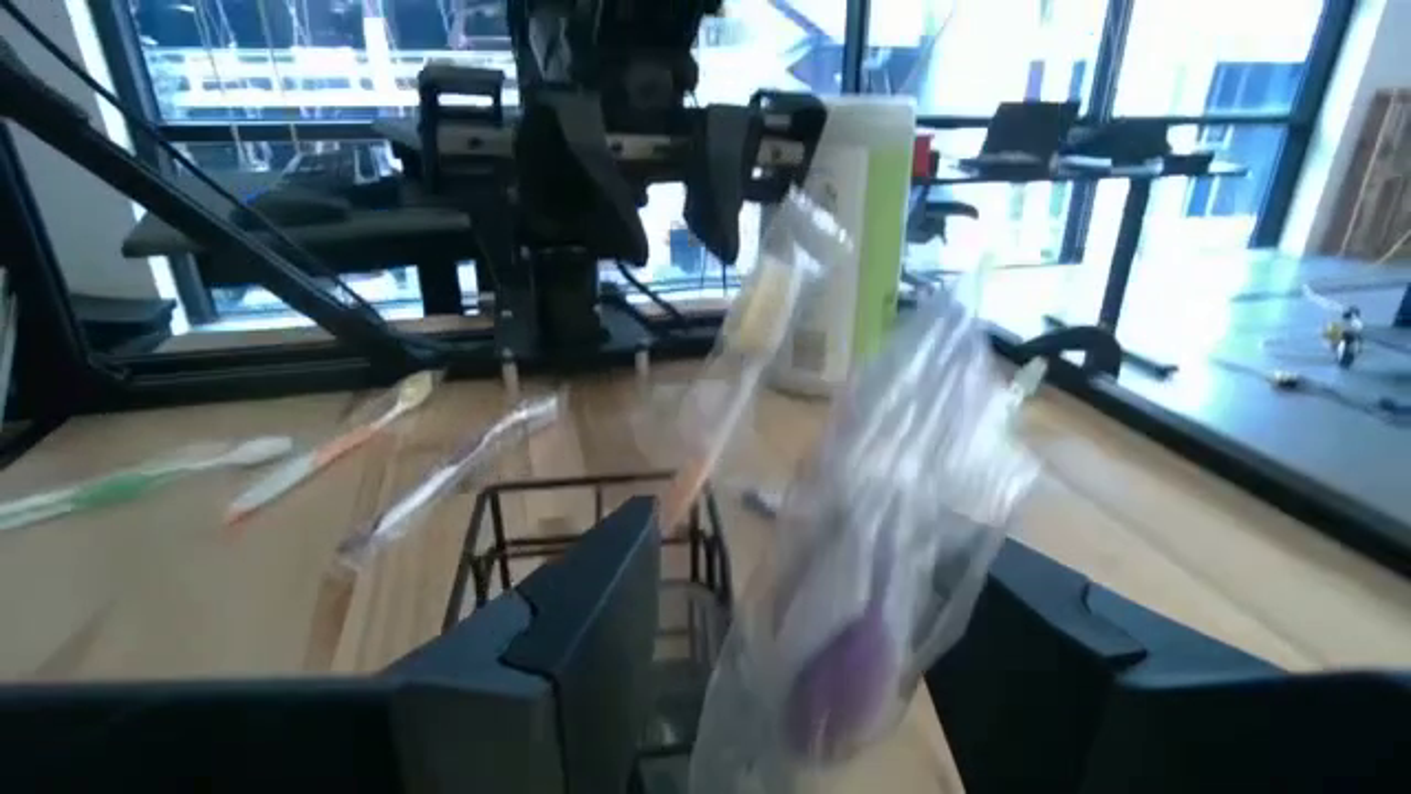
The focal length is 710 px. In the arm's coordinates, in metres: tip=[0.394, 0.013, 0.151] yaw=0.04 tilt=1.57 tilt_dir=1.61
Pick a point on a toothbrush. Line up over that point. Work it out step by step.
Toothbrush: at (281, 481)
Going straight down, the gripper lands: below the picture
Gap right in the picture ≈ -0.275 m
Gap up in the picture ≈ 0.275 m
Picture right, in the arm's axes = (cos(yaw), sin(yaw)) = (cos(0.04), sin(0.04)) = (0.999, 0.040)
Picture up, in the arm's axes = (-sin(yaw), cos(yaw)) = (-0.040, 0.999)
Move = gap right × picture right + gap up × picture up = -0.275 × (0.999, 0.040) + 0.275 × (-0.040, 0.999) = (-0.286, 0.264) m
Target = tip + move = (0.394, 0.013) + (-0.286, 0.264) = (0.108, 0.277) m
Distance to move = √((-0.286)² + 0.264²) = 0.389 m
Lined up already (within 0.02 m)? 0.389 ≥ 0.02, so no
